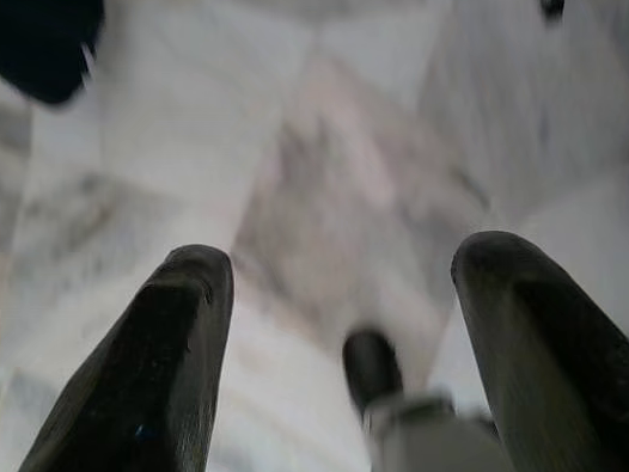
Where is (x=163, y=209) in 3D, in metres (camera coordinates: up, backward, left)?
(0.037, -0.681, 0.210)

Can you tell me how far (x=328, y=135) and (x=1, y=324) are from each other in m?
0.536

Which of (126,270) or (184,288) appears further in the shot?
(126,270)

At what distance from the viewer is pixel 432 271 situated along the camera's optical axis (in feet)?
2.075

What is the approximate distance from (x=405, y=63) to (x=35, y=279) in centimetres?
60.1

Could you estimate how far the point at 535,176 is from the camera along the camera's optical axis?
2.070 feet

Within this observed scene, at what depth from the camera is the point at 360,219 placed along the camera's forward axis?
0.648 m

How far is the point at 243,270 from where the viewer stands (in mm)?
658

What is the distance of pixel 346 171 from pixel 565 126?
28.9 cm

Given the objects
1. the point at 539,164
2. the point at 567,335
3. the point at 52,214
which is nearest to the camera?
the point at 567,335

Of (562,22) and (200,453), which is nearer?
(200,453)

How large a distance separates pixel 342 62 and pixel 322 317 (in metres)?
0.348

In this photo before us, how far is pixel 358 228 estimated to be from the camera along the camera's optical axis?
0.647 metres

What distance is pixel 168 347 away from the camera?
6.2 centimetres

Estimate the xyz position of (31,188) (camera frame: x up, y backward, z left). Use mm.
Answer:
(70, -710, 413)

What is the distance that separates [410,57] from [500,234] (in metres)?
0.623

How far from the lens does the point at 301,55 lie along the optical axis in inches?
26.74

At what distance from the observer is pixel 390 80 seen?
26.04 inches

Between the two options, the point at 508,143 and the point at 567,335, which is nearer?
the point at 567,335

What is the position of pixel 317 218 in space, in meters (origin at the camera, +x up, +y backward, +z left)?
(0.024, -0.654, -0.004)

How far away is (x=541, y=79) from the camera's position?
25.22 inches

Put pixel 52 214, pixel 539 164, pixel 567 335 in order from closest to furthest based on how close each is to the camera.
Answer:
pixel 567 335 → pixel 539 164 → pixel 52 214
